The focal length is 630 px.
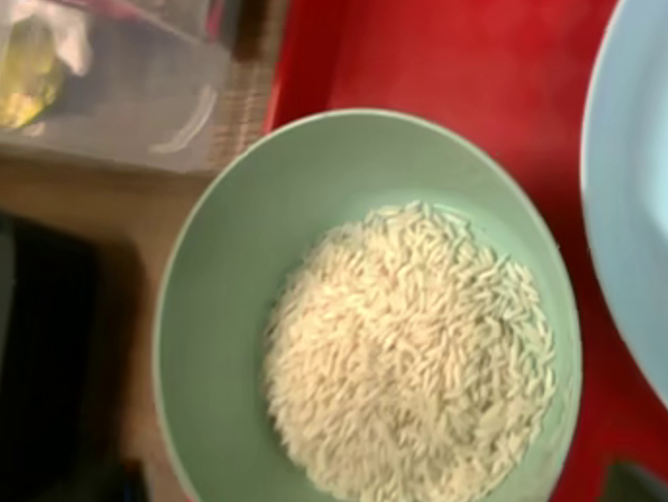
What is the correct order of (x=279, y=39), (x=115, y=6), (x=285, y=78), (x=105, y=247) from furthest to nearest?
(x=105, y=247)
(x=279, y=39)
(x=285, y=78)
(x=115, y=6)

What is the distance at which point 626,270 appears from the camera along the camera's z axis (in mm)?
148

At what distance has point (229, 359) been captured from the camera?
194 mm

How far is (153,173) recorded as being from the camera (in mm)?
265

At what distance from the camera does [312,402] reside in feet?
0.613

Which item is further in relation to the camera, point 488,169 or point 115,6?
point 115,6

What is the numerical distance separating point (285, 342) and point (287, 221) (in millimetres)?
38

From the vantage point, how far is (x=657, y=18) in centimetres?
15.2

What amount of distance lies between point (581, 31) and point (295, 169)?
0.091 metres

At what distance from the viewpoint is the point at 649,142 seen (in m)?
0.156

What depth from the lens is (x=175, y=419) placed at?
0.590 feet

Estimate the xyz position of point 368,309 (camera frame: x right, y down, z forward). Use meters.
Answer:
(0.010, 0.017, 0.184)

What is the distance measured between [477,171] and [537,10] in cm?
6.6

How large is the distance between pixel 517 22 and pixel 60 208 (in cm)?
21.7

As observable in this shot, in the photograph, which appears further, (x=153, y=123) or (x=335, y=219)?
(x=153, y=123)

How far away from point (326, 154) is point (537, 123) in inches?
2.49

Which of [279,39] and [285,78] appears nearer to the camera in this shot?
[285,78]

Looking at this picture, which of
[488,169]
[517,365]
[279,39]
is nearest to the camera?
[488,169]

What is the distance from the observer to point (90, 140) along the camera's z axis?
8.44 inches

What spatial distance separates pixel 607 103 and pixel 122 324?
20.5 cm

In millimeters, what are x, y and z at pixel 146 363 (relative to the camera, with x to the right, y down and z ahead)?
(-75, 45, 257)

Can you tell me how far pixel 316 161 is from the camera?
0.171 m

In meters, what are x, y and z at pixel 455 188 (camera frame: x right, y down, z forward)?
(0.033, -0.017, 0.170)
